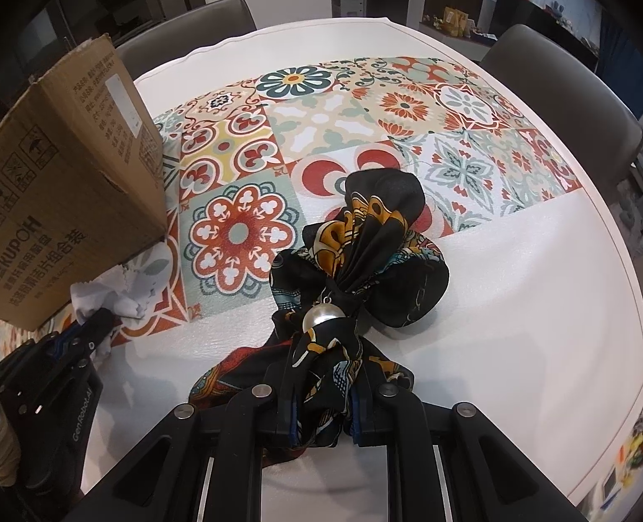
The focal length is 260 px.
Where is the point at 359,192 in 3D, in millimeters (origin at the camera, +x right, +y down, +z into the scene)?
(18, -33, 119)

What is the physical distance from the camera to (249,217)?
0.173 m

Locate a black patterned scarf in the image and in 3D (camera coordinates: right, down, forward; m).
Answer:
(382, 245), at (0.024, -0.006, 0.101)

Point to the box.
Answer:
(68,195)

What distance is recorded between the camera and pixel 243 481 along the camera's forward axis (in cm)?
3.9

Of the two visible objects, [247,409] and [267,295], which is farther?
[267,295]

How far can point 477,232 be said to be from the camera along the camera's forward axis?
6.35 inches

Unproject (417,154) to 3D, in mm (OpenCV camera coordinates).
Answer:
(80, -90, 192)

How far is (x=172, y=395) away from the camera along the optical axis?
0.126 m

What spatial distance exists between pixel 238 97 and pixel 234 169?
0.132 m

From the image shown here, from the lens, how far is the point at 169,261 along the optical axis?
164mm

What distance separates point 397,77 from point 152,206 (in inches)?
11.99

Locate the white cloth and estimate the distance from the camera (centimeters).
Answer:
(123,291), 15.5 centimeters

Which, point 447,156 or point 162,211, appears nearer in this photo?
point 162,211

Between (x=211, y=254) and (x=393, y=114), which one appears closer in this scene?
(x=211, y=254)

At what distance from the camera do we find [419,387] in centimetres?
12.4

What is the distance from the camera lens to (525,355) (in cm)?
12.4

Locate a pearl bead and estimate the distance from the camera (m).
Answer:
[324,318], 0.092 m

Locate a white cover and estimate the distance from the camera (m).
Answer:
[508,299], 0.140 m

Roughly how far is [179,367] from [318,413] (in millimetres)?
108

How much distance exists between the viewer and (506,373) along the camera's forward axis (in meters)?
0.122

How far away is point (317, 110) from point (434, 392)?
9.93 inches
